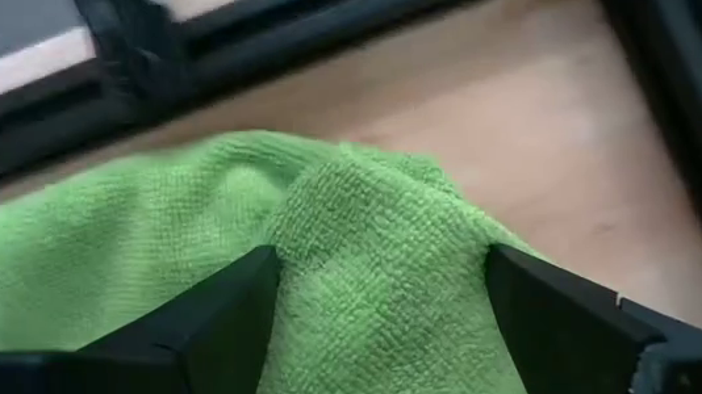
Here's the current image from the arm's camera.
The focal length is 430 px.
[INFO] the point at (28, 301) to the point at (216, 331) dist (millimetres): 88
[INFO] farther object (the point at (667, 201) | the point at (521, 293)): point at (667, 201)
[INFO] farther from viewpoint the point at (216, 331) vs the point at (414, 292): point at (414, 292)
